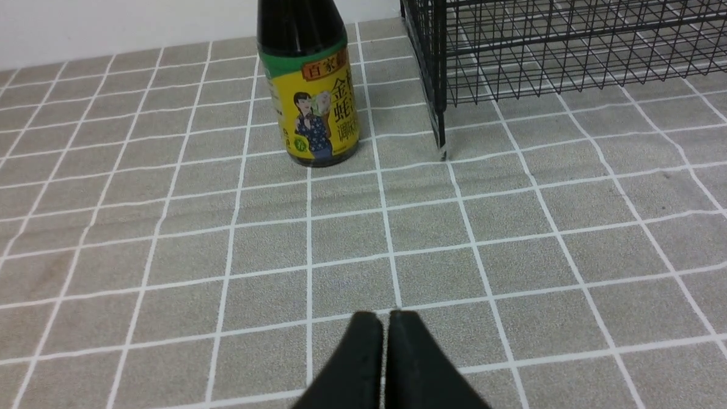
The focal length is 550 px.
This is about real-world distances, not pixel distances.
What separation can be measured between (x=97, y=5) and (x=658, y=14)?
1.721 feet

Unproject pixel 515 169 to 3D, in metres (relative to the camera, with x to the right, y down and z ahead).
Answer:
(0.100, -0.023, 0.363)

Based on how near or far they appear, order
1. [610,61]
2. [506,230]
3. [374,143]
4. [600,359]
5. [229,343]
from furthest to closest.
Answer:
1. [610,61]
2. [374,143]
3. [506,230]
4. [229,343]
5. [600,359]

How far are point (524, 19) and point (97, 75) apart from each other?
1.347 ft

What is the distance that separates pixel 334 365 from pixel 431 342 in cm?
1.9

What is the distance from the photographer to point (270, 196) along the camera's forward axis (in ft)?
1.216

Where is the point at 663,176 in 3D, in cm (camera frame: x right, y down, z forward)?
(18.6, -1.7, 34.2)

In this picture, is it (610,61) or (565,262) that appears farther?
(610,61)

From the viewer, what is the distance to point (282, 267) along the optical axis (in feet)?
1.047

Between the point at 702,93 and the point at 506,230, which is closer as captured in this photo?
the point at 506,230

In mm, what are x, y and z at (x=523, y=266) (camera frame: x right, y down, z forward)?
(87, 34, 300)

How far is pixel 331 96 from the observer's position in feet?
1.140

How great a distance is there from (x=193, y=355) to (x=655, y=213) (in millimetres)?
268

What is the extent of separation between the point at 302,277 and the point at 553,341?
13.7 centimetres

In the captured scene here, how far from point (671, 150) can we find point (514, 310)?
0.568 feet

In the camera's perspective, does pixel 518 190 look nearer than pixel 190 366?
No

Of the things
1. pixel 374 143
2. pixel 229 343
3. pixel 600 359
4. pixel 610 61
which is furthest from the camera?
pixel 610 61

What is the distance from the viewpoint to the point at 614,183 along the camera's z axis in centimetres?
34.2

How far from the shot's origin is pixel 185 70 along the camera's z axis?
528 millimetres

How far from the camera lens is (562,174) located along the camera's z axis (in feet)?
1.162

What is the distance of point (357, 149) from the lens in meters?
0.401

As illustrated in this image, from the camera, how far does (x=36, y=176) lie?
1.376 ft

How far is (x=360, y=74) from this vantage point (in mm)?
484
